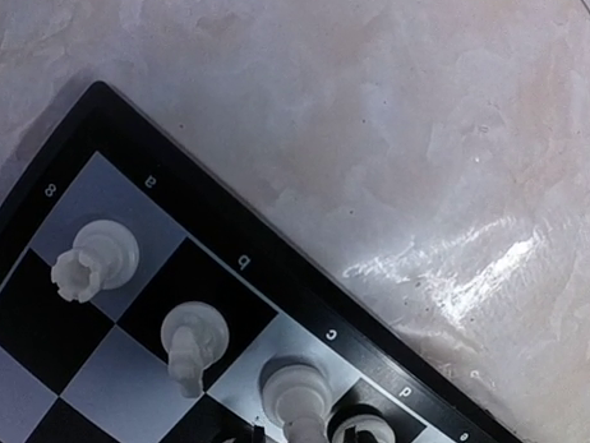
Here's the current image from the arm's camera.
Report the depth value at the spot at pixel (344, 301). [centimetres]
12.2cm.
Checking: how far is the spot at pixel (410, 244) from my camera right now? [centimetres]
14.0cm.
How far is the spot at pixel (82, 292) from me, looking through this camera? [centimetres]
8.5cm.
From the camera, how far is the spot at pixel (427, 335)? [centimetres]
14.4cm.
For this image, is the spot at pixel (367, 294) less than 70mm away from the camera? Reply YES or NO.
NO.
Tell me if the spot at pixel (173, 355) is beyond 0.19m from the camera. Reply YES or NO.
NO.
